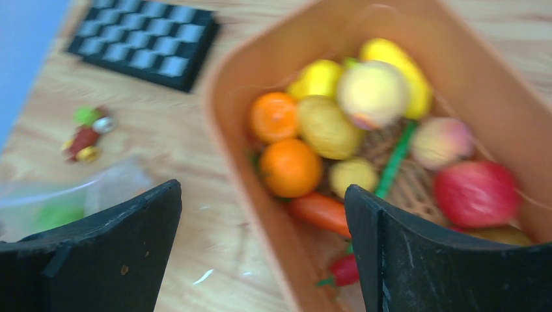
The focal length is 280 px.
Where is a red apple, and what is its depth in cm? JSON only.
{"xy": [478, 198], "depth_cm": 28.5}
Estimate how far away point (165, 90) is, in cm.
54.3
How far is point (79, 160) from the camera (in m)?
0.53
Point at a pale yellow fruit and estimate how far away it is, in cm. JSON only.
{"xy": [353, 171], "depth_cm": 34.1}
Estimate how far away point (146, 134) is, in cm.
52.7
